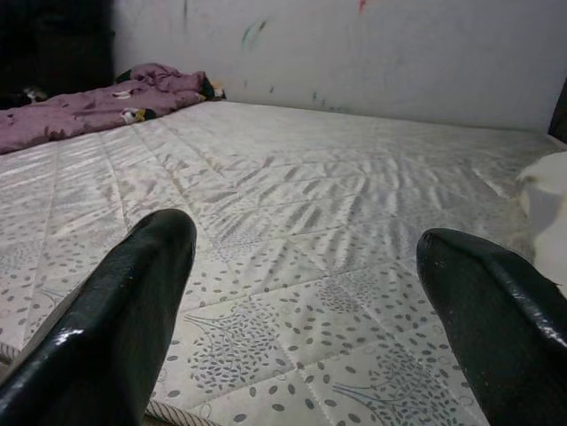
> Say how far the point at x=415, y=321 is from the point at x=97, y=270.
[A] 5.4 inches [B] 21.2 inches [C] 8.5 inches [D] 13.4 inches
D
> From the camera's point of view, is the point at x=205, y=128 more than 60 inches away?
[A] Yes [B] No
B
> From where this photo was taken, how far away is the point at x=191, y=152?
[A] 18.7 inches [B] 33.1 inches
B
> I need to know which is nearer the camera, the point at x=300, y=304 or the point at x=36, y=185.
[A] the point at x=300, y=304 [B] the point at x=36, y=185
A
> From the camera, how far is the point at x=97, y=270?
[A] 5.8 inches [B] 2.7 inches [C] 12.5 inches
B
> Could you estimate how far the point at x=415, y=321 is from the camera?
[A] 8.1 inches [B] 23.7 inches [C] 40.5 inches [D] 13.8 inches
D
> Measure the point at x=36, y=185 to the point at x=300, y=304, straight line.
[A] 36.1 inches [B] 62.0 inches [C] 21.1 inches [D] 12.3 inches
C
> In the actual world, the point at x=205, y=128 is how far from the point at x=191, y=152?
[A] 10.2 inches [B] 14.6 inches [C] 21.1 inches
A
